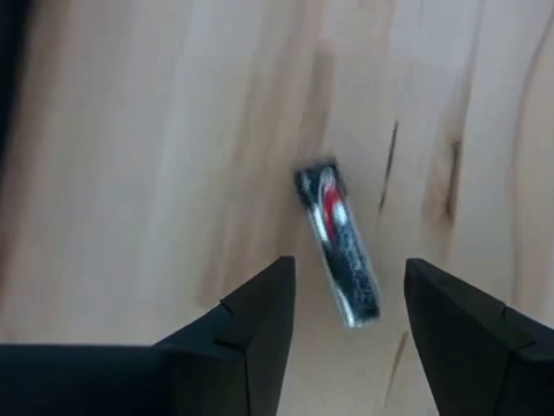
Measured at the fingertips, my distance to the small dark-and-silver cylindrical battery is 0.3 in.
